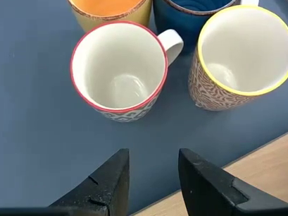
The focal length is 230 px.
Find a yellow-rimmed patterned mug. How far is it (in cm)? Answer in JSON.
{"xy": [245, 56], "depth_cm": 25.3}
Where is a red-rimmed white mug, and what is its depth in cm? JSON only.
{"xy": [118, 72], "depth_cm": 28.3}
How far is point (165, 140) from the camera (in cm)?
29.2
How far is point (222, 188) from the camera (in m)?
0.07
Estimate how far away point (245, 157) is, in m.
0.24
